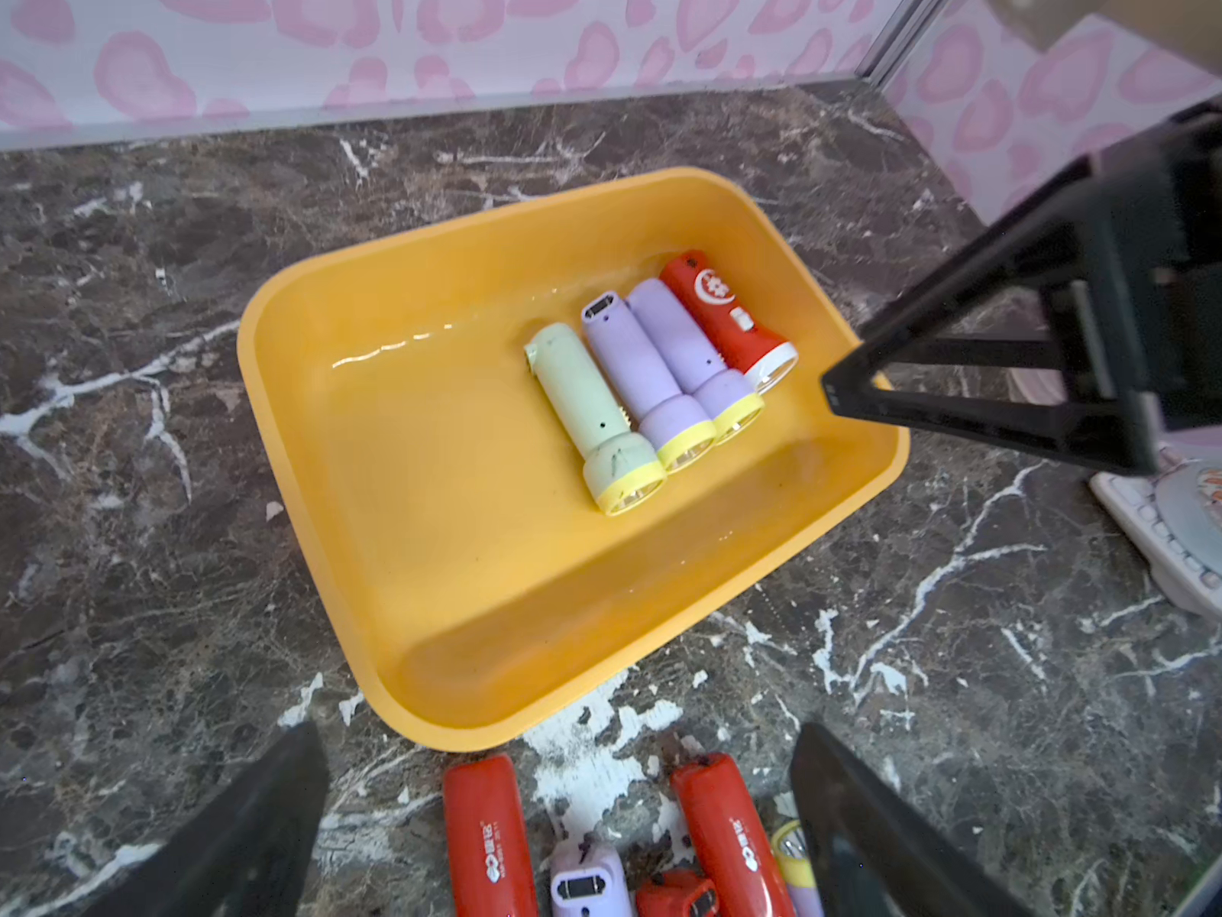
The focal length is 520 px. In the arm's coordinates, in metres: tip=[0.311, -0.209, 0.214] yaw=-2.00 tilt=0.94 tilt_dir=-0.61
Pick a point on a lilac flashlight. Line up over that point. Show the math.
Lilac flashlight: at (722, 390)
Where the gripper would land: (485, 731)
Offset right in the picture ≈ 0.147 m
Offset up in the picture ≈ 0.185 m
Picture right, in the arm's axes = (cos(yaw), sin(yaw)) = (cos(-2.00), sin(-2.00)) = (-0.416, -0.909)
Picture up, in the arm's axes = (-sin(yaw), cos(yaw)) = (0.909, -0.416)
Move = offset right × picture right + offset up × picture up = 0.147 × (-0.416, -0.909) + 0.185 × (0.909, -0.416) = (0.107, -0.211) m
Target = tip + move = (0.311, -0.209) + (0.107, -0.211) = (0.418, -0.420) m
Length of the move = √(0.107² + (-0.211)²) = 0.237 m
Lined up to begin with (within 0.02 m)? 0.237 ≥ 0.02, so no
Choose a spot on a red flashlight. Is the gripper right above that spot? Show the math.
Red flashlight: at (728, 835)
Where the gripper would land: (485, 731)
Offset right in the picture ≈ 0.124 m
Offset up in the picture ≈ -0.045 m
Picture right, in the arm's axes = (cos(yaw), sin(yaw)) = (cos(-2.00), sin(-2.00)) = (-0.416, -0.909)
Picture up, in the arm's axes = (-sin(yaw), cos(yaw)) = (0.909, -0.416)
Move = offset right × picture right + offset up × picture up = 0.124 × (-0.416, -0.909) + (-0.045) × (0.909, -0.416) = (-0.092, -0.094) m
Target = tip + move = (0.311, -0.209) + (-0.092, -0.094) = (0.219, -0.303) m
Length of the move = √((-0.092)² + (-0.094)²) = 0.132 m
Lined up (within 0.02 m)? 0.132 ≥ 0.02, so no
